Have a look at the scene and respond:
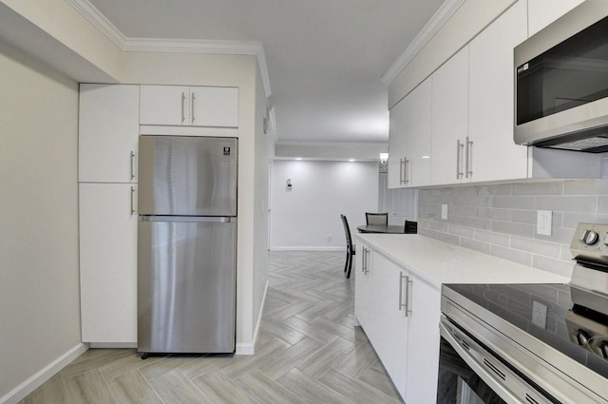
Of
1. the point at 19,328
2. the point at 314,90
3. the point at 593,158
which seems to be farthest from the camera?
the point at 314,90

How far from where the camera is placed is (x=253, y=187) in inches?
90.5

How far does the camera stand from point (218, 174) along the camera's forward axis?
2174 millimetres

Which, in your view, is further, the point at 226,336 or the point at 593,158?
the point at 226,336

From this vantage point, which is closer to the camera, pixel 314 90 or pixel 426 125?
pixel 426 125

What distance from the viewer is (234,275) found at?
2.23 metres

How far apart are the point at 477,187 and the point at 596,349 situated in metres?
1.43

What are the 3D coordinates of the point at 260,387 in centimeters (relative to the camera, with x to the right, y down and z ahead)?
(-29, 124, 194)

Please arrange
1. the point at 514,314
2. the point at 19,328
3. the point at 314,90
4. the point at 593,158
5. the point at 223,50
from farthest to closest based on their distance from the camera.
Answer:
the point at 314,90, the point at 223,50, the point at 19,328, the point at 593,158, the point at 514,314

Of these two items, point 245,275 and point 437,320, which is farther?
point 245,275

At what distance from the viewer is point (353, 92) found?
3246 millimetres

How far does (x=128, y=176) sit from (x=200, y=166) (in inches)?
23.0

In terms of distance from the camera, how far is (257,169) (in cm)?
258

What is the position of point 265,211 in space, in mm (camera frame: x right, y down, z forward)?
(-462, 114, 3486)

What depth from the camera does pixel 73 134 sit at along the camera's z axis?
2.16 meters

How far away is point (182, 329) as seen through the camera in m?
2.22

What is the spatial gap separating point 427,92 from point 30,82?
102 inches

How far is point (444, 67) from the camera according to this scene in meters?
1.86

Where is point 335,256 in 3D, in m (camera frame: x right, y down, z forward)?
(0.69, 1.17, 6.27)

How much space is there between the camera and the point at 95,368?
210 cm

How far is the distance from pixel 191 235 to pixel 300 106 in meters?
2.36

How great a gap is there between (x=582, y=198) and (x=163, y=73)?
2686 millimetres

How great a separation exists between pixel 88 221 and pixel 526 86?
2.81m
